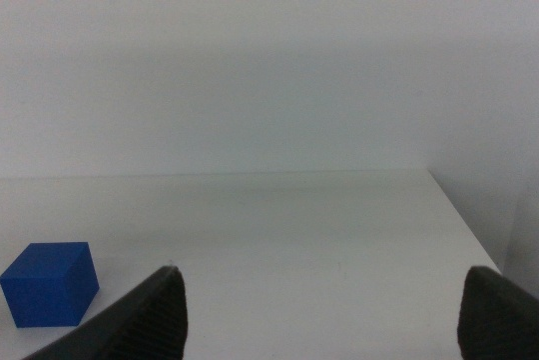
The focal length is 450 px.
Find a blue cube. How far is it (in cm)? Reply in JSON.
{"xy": [49, 283], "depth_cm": 35.3}
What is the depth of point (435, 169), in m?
0.683
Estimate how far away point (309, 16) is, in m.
0.579
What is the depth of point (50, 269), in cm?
36.1
